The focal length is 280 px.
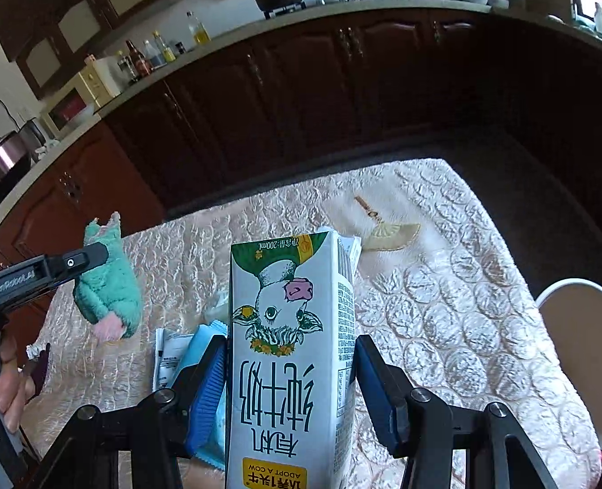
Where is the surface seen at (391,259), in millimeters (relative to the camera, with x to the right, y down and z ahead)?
(93, 14, 276)

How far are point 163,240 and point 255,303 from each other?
1.267ft

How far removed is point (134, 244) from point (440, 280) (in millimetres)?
495

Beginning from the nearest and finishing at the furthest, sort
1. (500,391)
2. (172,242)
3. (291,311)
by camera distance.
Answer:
(291,311), (500,391), (172,242)

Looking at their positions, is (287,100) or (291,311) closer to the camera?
(291,311)

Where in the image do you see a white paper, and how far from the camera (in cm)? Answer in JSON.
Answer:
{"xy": [167, 357], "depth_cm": 22.2}

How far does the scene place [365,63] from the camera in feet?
3.356

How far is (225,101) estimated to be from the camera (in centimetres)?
109.6

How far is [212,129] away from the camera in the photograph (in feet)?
3.883

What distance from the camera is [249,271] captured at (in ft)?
0.367

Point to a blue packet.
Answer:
[201,346]

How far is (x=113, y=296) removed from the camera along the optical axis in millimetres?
179

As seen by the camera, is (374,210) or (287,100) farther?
(287,100)

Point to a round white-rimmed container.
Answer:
(588,357)

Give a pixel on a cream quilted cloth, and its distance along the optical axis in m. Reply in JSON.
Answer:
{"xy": [463, 312], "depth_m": 0.211}

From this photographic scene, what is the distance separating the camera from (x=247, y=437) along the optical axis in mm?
85

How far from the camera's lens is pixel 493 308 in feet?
0.651

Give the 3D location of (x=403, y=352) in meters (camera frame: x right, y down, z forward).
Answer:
(0.087, 0.089, 0.209)

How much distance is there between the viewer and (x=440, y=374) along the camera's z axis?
0.596 feet

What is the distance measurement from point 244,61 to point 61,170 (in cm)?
86.3

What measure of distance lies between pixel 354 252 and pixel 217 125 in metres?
1.146
